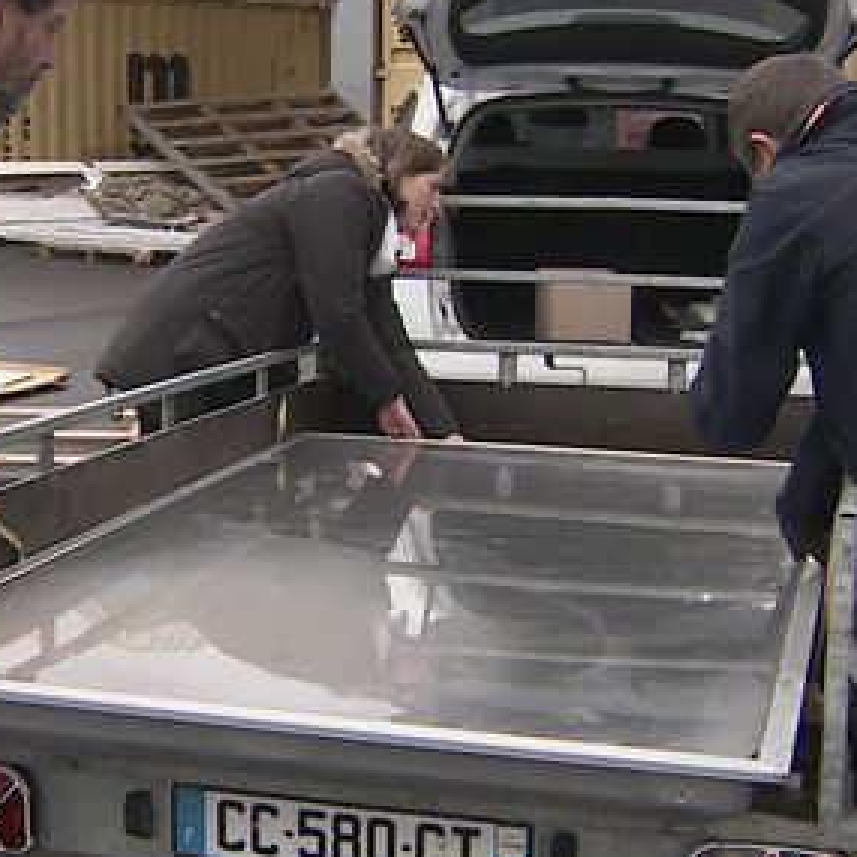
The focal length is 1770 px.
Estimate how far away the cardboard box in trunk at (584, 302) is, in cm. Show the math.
Edges: (535, 307), (632, 307)
Real size ≈ 30.5 cm
Size in pixels = 632 − 535 = 97 px
Distance from the camera = focal length × real size ÷ size in pixels = 1770 × 30.5 ÷ 97 = 556.5 cm
